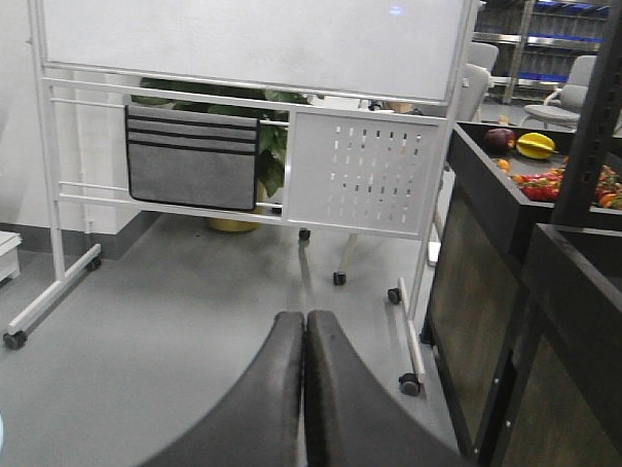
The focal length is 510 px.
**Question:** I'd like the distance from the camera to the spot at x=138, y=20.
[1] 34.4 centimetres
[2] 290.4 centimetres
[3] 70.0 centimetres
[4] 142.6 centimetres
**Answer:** [4]

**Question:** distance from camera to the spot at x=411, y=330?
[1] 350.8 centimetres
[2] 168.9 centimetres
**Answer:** [2]

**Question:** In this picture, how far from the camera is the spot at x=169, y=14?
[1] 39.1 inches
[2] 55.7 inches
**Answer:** [2]

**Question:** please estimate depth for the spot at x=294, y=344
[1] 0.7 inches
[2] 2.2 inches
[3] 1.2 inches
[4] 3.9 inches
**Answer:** [4]

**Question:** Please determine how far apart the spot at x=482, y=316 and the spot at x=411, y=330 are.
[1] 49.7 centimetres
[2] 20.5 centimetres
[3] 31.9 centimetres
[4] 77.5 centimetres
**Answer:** [1]

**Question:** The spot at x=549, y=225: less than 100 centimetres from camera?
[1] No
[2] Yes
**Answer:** [2]

